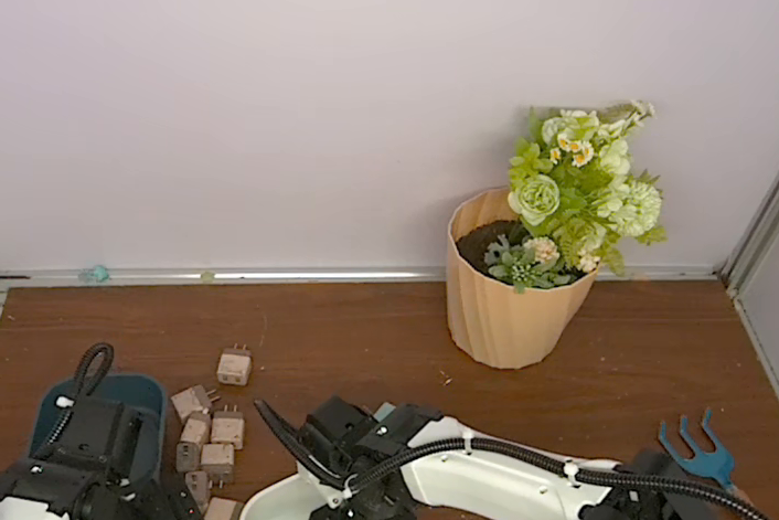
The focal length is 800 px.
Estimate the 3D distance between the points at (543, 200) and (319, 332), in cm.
38.1
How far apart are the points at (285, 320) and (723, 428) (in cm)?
61.6
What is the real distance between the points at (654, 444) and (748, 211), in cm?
38.6
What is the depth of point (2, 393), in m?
1.114
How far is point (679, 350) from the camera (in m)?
1.127
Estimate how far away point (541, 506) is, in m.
0.567
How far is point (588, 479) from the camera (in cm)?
56.2
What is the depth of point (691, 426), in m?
1.057
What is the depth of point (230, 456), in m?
1.012
